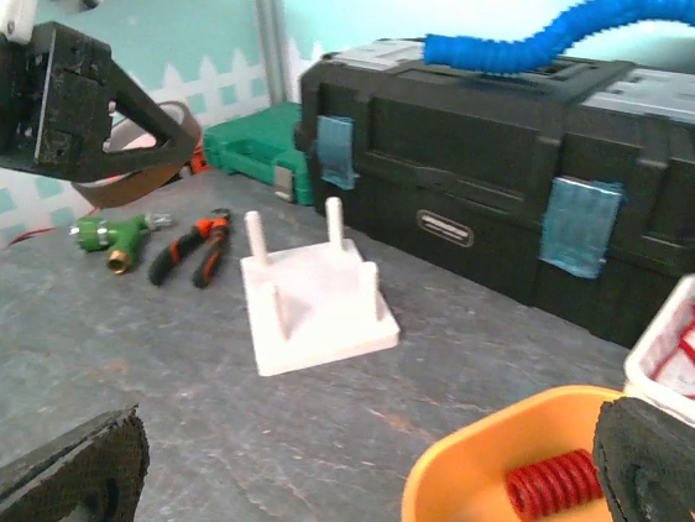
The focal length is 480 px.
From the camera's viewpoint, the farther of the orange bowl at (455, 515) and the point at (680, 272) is the point at (680, 272).
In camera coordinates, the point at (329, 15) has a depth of 71 cm.
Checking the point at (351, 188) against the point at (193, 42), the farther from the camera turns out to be the point at (193, 42).
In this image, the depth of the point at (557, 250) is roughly 37 cm.
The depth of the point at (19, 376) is 40 cm.
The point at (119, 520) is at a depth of 9 cm.
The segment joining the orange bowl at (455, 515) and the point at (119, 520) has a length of 24 cm.
